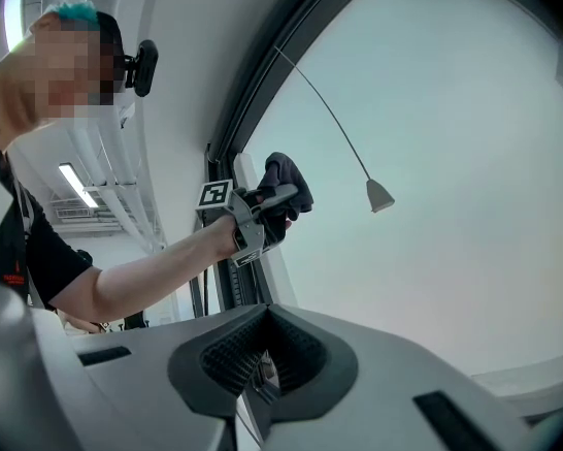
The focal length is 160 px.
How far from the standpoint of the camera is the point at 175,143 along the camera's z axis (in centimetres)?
49.4

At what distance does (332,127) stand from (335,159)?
0.236 feet

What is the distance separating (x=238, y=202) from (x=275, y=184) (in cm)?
7.6

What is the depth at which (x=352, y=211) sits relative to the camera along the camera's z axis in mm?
283

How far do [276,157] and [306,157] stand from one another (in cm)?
10.9

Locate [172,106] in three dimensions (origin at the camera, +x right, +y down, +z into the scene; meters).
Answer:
(-0.334, -0.378, 0.358)

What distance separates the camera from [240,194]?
0.276 metres

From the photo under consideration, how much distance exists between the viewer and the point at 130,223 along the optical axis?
1224 millimetres

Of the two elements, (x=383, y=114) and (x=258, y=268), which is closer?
(x=383, y=114)

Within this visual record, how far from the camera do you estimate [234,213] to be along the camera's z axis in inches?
9.96

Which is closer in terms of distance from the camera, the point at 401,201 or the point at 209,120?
the point at 401,201

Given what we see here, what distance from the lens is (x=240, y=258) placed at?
0.242 metres

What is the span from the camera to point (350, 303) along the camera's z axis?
0.288 metres

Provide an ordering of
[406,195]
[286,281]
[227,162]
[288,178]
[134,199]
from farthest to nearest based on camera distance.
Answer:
[134,199]
[227,162]
[286,281]
[288,178]
[406,195]

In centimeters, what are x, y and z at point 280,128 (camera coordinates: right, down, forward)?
(0.1, -27.6, 40.5)

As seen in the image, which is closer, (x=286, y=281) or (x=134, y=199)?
(x=286, y=281)

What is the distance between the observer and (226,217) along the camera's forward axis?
0.852 feet

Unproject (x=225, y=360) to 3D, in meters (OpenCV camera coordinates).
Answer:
(-0.028, 0.068, 0.060)

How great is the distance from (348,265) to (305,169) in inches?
9.22

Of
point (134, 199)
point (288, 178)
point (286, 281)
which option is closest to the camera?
point (288, 178)

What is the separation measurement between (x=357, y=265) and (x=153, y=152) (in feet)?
2.556

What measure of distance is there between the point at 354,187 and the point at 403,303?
0.229m

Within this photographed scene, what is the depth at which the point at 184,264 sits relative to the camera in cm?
22.1
